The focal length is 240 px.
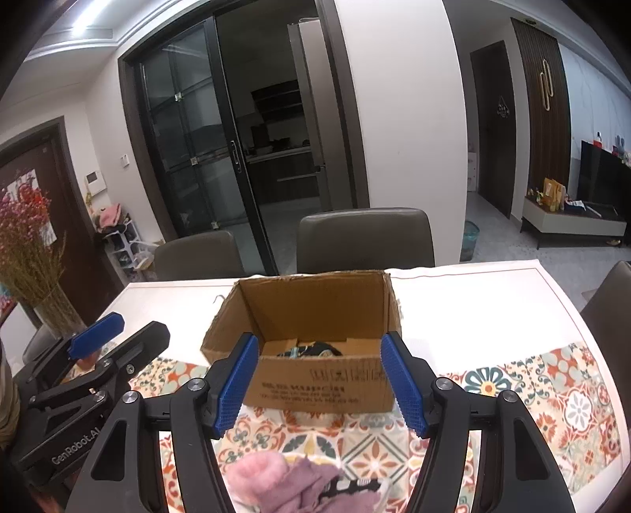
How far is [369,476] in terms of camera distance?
0.737 ft

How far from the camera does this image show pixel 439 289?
487 mm

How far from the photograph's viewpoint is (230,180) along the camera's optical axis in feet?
4.787

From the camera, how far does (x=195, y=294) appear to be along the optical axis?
0.635m

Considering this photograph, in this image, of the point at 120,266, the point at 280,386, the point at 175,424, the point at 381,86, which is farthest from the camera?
the point at 120,266

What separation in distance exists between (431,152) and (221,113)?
4.060ft

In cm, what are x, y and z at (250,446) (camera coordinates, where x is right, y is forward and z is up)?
(-10.1, 28.0, -25.6)

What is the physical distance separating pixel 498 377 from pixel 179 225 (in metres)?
2.062

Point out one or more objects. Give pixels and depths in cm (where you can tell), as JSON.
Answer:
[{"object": "white table", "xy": [473, 300], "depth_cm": 43.6}, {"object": "tiled-pattern runner", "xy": [552, 395]}, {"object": "dark patterned cloth", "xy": [312, 349], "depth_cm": 34.2}, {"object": "open cardboard box", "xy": [316, 387], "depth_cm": 25.8}]

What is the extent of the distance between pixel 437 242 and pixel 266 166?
103.30 inches

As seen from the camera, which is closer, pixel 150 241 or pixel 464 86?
pixel 150 241

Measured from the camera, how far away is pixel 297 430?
0.298m

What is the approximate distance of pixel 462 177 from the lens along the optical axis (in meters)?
1.117

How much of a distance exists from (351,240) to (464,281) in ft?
1.024

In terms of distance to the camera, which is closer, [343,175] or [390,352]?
[390,352]

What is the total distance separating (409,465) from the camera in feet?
0.734

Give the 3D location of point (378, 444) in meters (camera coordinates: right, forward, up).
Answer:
(0.079, 0.260, -0.232)

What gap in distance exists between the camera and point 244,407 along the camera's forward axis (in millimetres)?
339
